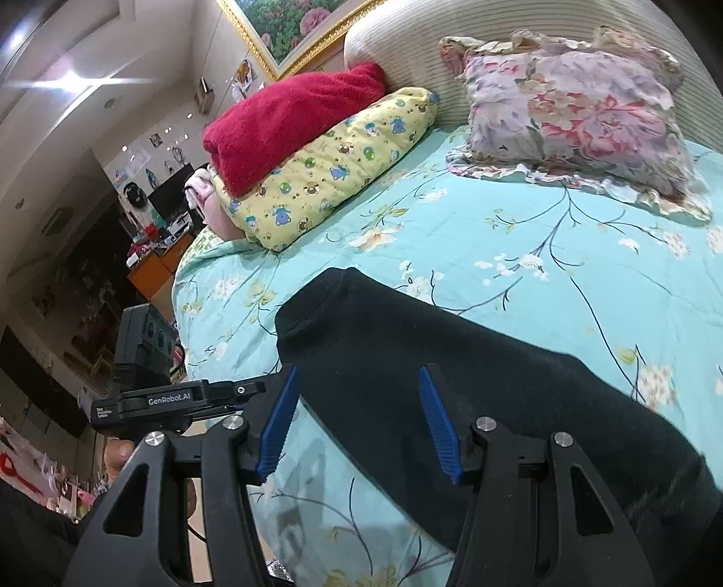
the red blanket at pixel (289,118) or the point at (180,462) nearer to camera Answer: The point at (180,462) is closer to the camera.
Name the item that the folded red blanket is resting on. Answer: A yellow patterned pillow
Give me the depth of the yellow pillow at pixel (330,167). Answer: Roughly 489 mm.
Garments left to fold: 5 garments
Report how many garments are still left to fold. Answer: There are 5 garments left to fold.
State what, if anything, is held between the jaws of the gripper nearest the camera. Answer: The gripper is not holding anything; its jaws are open above a black piece of fabric.
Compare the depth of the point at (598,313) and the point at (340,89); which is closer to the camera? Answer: the point at (598,313)
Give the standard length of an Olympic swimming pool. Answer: 50 metres
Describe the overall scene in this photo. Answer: A bed with a light blue floral sheet has a black piece of fabric spread on it, with pillows and a red blanket toward the headboard. Black grippers with blue pads reach in from the lower part of the view, and a cluttered room is visible on the left.
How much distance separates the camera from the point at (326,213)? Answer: Maybe 515 mm.
